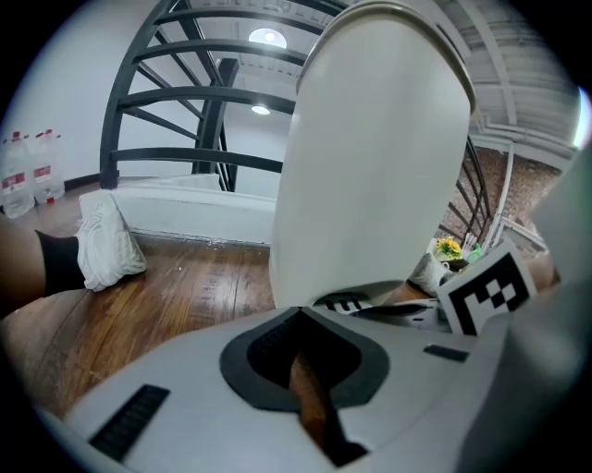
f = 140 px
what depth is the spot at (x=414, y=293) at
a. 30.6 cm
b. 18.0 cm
a.
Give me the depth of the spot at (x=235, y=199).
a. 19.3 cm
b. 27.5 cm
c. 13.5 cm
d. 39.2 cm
d.
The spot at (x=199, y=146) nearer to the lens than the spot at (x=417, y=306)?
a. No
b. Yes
a.
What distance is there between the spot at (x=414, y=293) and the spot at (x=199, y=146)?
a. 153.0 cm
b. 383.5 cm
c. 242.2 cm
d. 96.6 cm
a.
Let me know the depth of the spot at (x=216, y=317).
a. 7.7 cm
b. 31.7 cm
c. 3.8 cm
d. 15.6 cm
d.
